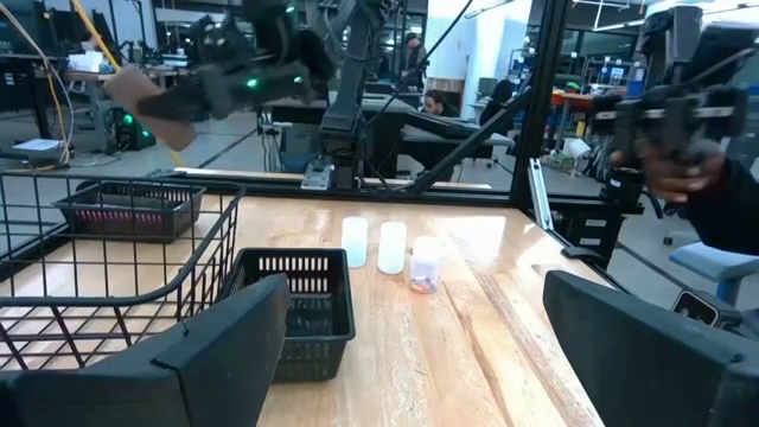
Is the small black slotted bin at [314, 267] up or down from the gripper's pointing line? Down.
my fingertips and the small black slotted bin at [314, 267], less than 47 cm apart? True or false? True.
